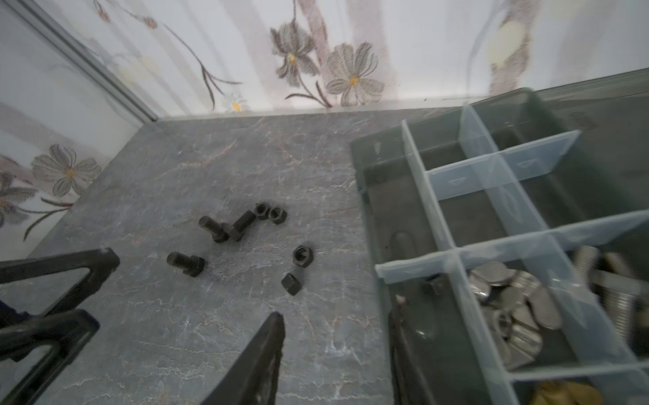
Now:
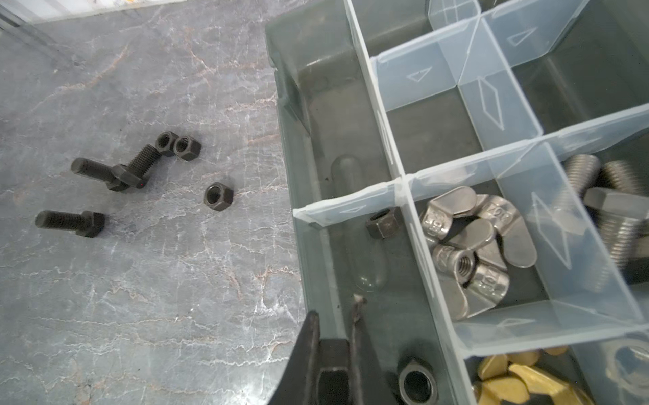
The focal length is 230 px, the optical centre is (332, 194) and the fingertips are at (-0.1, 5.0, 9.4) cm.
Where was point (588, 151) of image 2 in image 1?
[589, 244]
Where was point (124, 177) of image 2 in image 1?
[232, 232]
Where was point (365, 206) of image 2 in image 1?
[422, 269]
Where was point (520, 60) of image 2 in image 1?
[528, 176]
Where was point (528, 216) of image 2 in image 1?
[549, 288]
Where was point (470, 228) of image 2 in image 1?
[505, 294]
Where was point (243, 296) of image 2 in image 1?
[316, 337]
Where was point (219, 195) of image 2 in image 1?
[305, 254]
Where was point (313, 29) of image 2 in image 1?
[381, 145]
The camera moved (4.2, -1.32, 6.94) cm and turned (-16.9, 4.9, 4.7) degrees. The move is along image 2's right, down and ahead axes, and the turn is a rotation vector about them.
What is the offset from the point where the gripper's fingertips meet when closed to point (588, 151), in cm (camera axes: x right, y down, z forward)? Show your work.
Same point in image 1: (589, 244)
Lens distortion: small
Corrected for the turn = (589, 244) rotated by (16.9, -4.9, -4.7) degrees = (547, 156)
Parallax in x = 547 - 588 = -41 px
Pixels from centre = 547 - 332 = 215 px
Depth = (focal length * move right - pixels from centre * move ahead) / parallax = (230 * 4.2 - 215 * 6.94) / (-41) = (966 - 1492.1) / (-41) = -526.1 / (-41) = 12.8 cm
Right of the camera: about 14.3 cm
Down from the camera: about -2.2 cm
From the fingertips = (right, down, depth) - fingertips = (14.3, -2.2, 12.8) - (-0.1, 5.0, 9.4) = (14.4, -7.2, 3.4) cm
If I closed now, would that point be between the fingertips? no
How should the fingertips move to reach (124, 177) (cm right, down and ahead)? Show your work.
Same point in image 1: (232, 232)
Lens distortion: small
Corrected for the turn = (232, 232) rotated by (16.9, -4.9, -4.7) degrees = (210, 173)
Parallax in x = 210 - 124 = 86 px
Pixels from centre = 210 - 332 = -122 px
Depth = (focal length * move right - pixels from centre * move ahead) / parallax = (230 * 4.2 - (-122) * 6.94) / 86 = (966 - (-846.68)) / 86 = 1812.68 / 86 = 21.1 cm
Right of the camera = (x - centre x) * depth / focal length = (124 - 332) * 21.1 / 230 = -19.1 cm
Down from the camera = (y - centre y) * depth / focal length = (177 - 194) * 21.1 / 230 = -1.6 cm
From the fingertips = (right, down, depth) - fingertips = (-19.1, -1.6, 21.1) - (-0.1, 5.0, 9.4) = (-19.0, -6.6, 11.7) cm
If I closed now, would that point be between the fingertips? no
